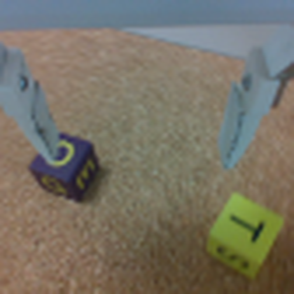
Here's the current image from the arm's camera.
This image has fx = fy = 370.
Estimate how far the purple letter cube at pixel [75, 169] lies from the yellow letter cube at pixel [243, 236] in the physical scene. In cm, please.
Around 12.3 centimeters, point to point.
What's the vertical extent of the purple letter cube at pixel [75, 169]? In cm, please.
It stands 3.5 centimeters high.
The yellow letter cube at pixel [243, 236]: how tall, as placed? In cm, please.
It's 3.4 centimeters tall.
